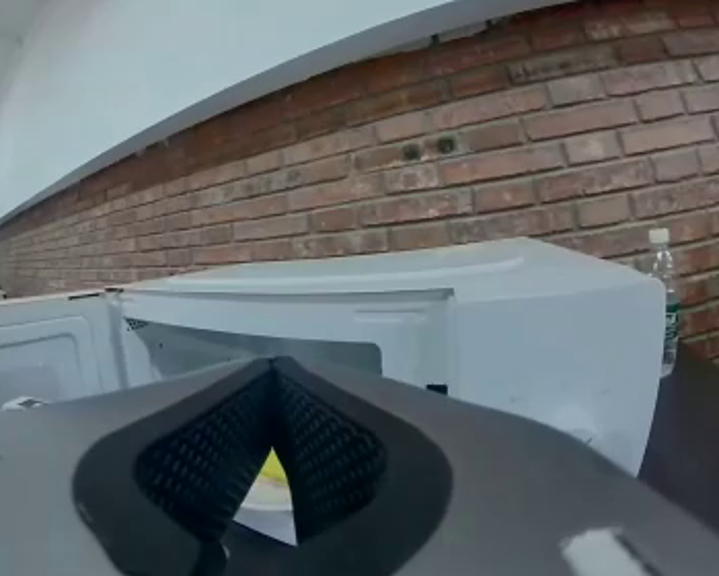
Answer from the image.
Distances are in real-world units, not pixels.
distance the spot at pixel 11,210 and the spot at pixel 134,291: 248.7 cm
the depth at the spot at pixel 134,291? 26.3 cm
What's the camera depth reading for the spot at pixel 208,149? 76.9 cm
